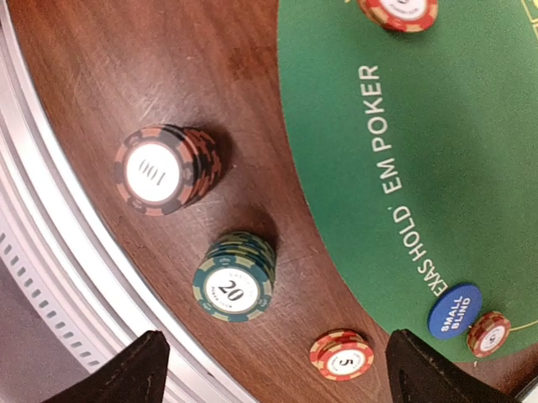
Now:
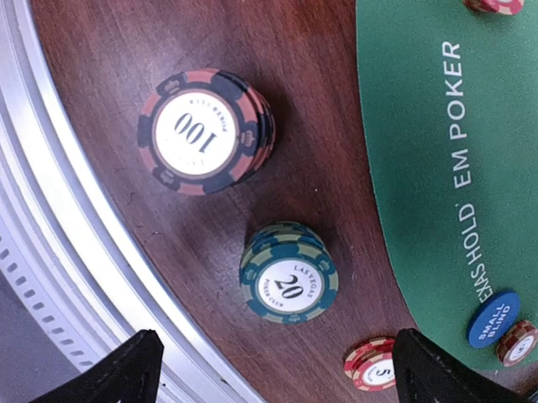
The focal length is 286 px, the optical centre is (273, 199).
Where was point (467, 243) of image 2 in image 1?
[408, 242]
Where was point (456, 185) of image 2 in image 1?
[386, 190]
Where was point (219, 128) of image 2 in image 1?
[168, 167]
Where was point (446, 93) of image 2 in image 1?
[366, 112]
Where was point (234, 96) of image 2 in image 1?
[175, 144]
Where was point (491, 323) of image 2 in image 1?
[452, 315]
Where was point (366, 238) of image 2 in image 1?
[308, 242]
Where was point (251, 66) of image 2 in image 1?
[198, 113]
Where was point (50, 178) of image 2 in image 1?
[57, 208]
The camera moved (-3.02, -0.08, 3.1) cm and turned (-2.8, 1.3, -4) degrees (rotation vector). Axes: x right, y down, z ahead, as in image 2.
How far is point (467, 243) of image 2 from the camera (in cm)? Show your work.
Same point in image 1: (408, 242)
Lens distortion: too large to triangulate
Estimated depth ≈ 13.0 cm
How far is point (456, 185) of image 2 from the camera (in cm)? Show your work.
Same point in image 1: (386, 190)
Lens distortion: too large to triangulate
Estimated depth ≈ 12.0 cm
